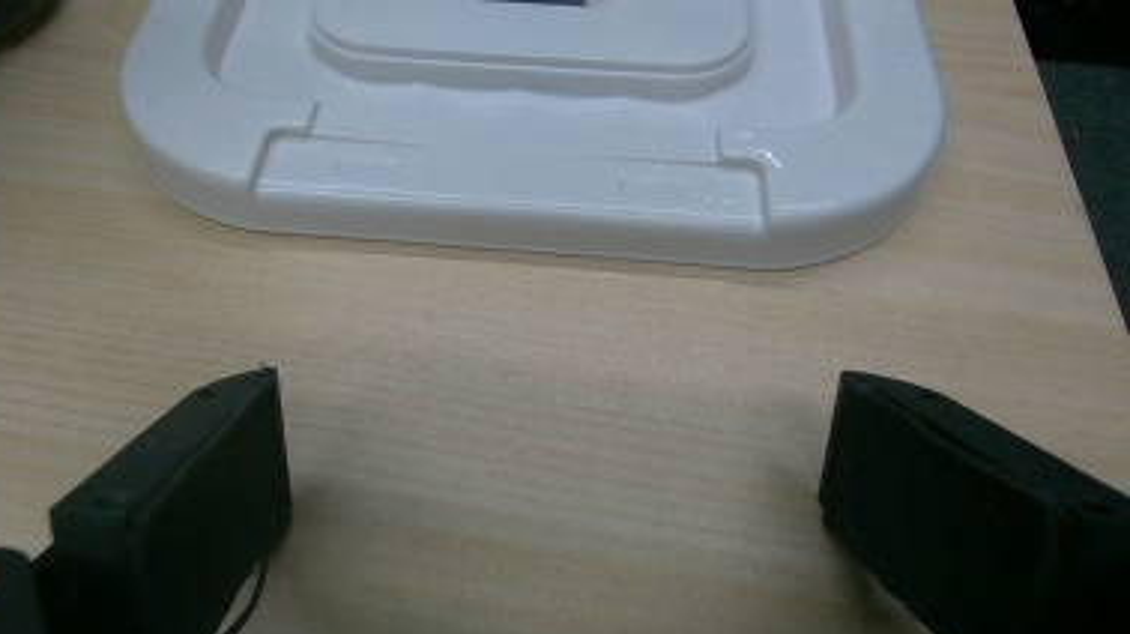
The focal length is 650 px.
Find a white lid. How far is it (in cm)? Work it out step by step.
Pixel: (674, 130)
Edges: (136, 134), (940, 134)
Apparent size = 940 - 136 = 804 px
Actual size ≈ 15.5 cm
Depth = focal length · actual size / apparent size = 650 · 15.5 / 804 = 12.5 cm
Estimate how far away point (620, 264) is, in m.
0.127
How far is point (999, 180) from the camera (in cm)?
13.6
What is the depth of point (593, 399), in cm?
11.3
